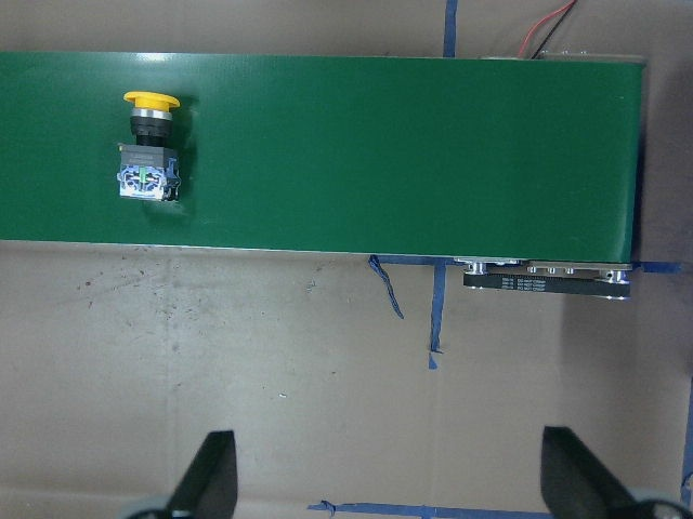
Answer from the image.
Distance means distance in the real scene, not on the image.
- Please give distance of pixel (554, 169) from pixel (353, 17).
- 22.2 cm
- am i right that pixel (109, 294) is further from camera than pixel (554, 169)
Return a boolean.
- true
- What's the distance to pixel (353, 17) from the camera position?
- 44.9 cm
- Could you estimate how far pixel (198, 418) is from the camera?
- 48.3 cm
